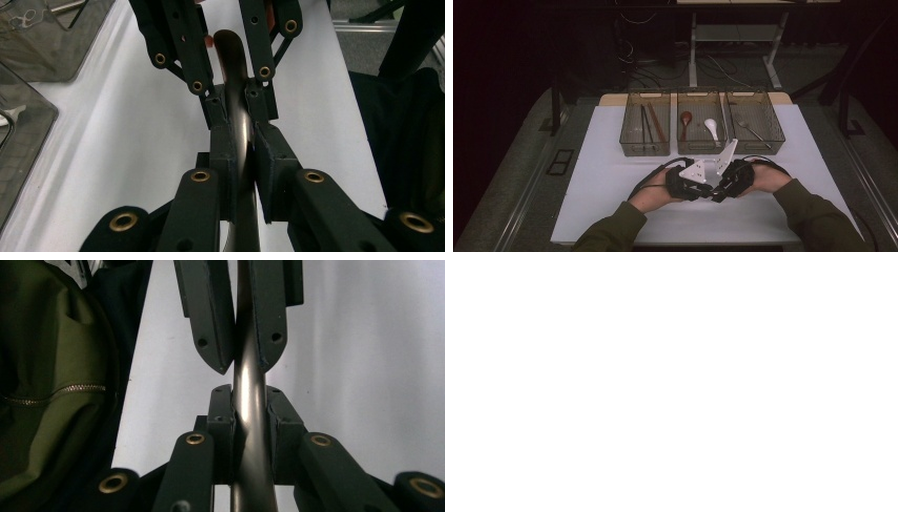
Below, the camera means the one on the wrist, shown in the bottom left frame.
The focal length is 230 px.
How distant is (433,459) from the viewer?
11.9 centimetres

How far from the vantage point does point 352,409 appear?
0.134 metres

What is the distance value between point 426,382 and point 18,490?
33.3 cm

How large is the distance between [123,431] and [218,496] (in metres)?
0.082

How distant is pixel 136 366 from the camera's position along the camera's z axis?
0.586 feet

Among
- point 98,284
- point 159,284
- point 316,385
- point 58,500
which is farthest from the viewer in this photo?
point 98,284

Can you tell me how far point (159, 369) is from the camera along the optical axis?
0.173 meters

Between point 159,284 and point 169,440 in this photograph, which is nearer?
point 169,440

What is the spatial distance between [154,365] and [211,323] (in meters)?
0.115

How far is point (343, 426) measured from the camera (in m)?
0.133

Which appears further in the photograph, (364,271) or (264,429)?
(364,271)

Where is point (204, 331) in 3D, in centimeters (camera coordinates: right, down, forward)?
(-0.6, -1.8, 7.3)

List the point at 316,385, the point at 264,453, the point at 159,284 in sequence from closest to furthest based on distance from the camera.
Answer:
the point at 264,453
the point at 316,385
the point at 159,284

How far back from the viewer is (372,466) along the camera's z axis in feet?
0.404

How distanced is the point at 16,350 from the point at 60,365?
0.149 ft

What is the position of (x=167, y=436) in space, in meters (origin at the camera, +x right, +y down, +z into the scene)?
(-0.038, 0.034, 0.156)

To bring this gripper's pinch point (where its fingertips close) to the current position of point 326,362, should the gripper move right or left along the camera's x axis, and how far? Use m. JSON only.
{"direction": "right", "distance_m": 0.058}

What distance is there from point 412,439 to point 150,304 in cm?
20.4

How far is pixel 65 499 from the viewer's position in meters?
0.233

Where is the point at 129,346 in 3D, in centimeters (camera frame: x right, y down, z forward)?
(-10.4, -4.4, 25.6)

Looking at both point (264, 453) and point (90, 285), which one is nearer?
point (264, 453)

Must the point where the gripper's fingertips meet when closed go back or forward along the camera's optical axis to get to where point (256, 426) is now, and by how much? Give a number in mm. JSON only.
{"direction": "back", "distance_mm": 45}

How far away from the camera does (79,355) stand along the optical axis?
0.734ft

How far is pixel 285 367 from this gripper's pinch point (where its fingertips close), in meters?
0.054

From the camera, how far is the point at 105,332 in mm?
257

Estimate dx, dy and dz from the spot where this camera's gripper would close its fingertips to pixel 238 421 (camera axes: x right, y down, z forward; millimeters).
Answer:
(-4, 4, -42)

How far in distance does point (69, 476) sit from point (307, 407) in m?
0.245
